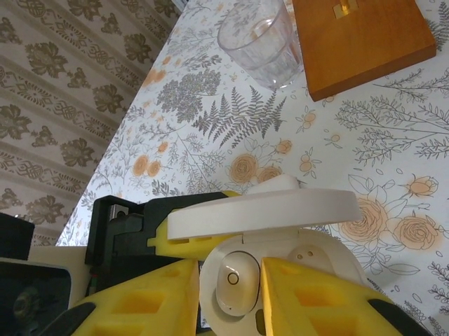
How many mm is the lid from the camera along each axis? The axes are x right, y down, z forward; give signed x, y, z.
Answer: (18, 10, 69)
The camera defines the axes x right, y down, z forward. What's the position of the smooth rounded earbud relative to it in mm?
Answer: (5, 37, 97)
